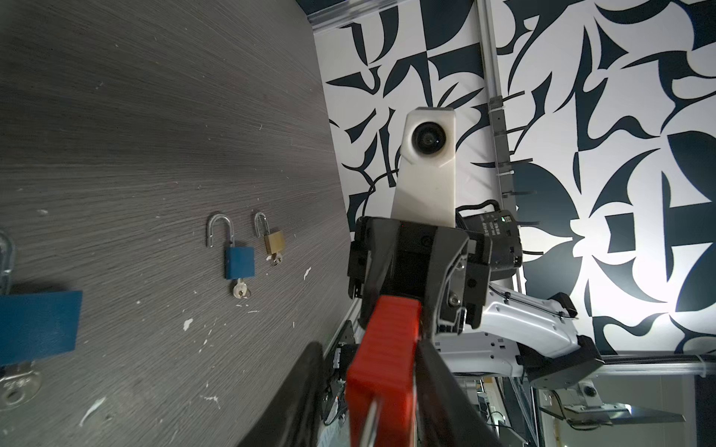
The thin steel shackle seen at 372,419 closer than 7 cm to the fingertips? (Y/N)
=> Y
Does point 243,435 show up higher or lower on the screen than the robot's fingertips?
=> lower
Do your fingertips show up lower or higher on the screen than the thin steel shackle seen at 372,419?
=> higher
